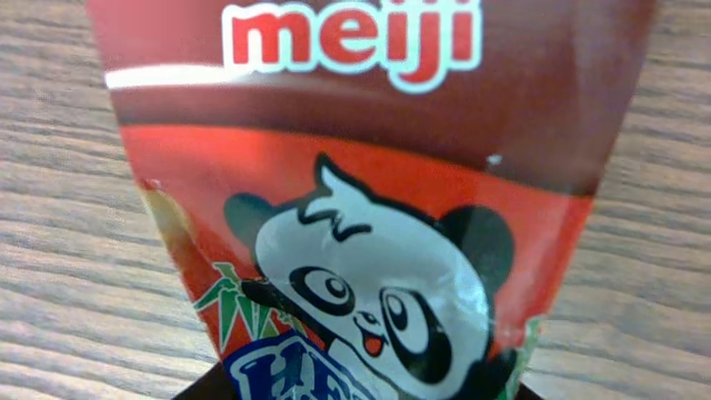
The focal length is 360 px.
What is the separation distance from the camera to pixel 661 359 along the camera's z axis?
0.105 metres

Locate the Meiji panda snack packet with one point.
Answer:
(367, 222)

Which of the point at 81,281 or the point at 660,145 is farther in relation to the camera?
the point at 81,281

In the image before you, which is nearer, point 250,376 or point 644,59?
point 250,376

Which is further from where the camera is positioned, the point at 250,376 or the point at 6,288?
the point at 6,288

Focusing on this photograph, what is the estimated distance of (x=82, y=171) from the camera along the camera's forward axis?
0.342ft

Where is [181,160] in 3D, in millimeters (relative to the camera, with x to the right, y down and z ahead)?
(-49, -11, 100)

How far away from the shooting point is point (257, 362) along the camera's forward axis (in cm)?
6.6

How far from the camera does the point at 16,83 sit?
0.098m

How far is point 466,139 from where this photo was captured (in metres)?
0.092

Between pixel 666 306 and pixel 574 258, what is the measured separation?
0.030 metres

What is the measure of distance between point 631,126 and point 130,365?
170mm

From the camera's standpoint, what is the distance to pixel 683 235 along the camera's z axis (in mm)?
94

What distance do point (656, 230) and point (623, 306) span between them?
0.076 feet

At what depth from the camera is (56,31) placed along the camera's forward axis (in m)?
0.093

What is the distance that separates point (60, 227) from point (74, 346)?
46 mm

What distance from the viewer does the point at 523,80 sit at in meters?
0.087

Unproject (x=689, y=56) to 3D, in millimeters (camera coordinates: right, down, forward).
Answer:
(75, -33, 81)
